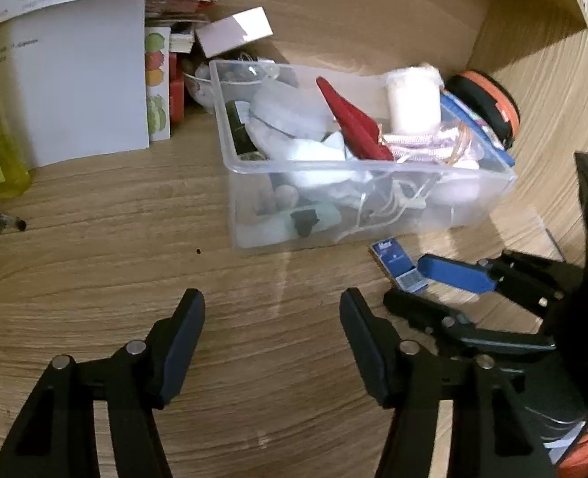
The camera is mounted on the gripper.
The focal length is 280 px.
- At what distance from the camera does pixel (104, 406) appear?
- 9.2 cm.
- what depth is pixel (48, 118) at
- 14.4 cm.
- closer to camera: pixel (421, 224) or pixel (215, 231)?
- Pixel (215, 231).
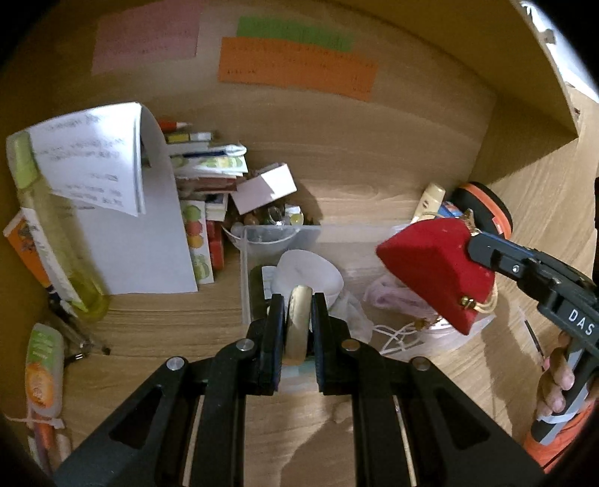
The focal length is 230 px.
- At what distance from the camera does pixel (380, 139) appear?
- 31.9 cm.
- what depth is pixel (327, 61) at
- 22.6 cm.
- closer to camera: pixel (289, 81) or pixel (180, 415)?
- Pixel (180, 415).
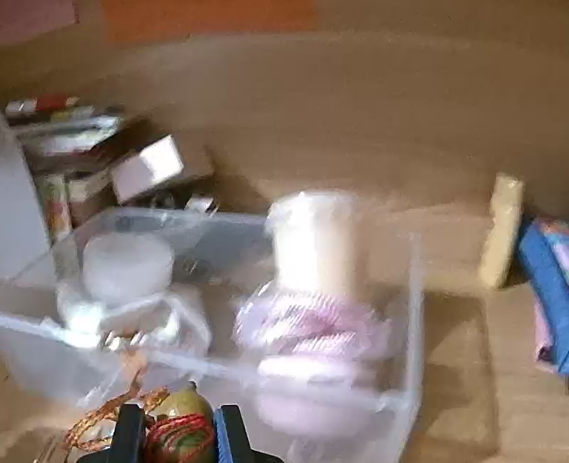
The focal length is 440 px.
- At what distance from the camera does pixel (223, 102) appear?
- 41.0 cm.
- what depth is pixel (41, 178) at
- 35.3 cm.
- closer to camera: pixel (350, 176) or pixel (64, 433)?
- Pixel (64, 433).
